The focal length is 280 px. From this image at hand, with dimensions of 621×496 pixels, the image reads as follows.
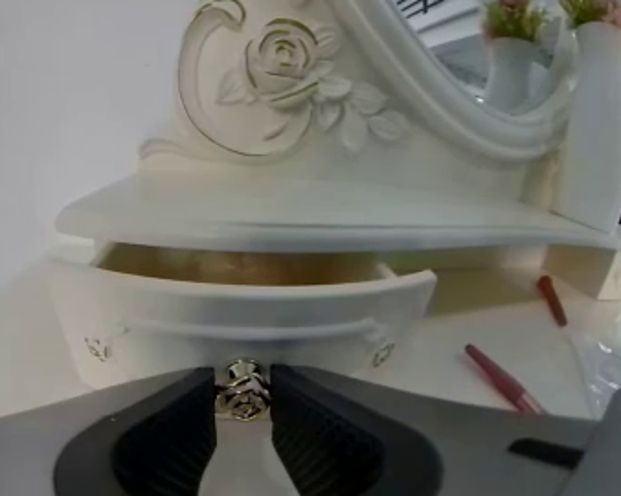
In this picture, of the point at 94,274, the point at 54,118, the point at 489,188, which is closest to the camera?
the point at 94,274

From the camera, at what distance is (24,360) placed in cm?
10.3

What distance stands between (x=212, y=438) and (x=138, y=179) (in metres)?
0.179

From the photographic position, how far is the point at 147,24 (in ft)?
0.529

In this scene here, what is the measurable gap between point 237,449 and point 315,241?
0.100 meters

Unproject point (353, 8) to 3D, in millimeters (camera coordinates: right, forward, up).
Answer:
(45, 189, 195)

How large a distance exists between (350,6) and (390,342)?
0.248m

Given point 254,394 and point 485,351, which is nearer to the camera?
point 254,394

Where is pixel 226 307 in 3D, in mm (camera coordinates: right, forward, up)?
(-30, 96, -22)

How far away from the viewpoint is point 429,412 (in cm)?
7.1

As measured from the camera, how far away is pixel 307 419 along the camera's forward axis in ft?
0.270

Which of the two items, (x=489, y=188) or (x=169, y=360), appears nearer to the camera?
(x=169, y=360)

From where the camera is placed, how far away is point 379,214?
155 millimetres

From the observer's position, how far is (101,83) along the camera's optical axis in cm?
16.9

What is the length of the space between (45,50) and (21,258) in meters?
0.220

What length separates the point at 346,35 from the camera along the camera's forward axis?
206 millimetres

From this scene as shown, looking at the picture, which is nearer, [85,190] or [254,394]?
[254,394]

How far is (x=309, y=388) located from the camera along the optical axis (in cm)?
8.6

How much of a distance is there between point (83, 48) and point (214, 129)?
0.468ft

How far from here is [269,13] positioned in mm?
182

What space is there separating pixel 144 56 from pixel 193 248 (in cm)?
18.9

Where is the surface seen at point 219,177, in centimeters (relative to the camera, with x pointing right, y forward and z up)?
(-7.2, 20.9, 5.8)

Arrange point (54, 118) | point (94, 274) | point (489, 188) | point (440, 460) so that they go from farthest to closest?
point (489, 188) > point (54, 118) > point (94, 274) > point (440, 460)
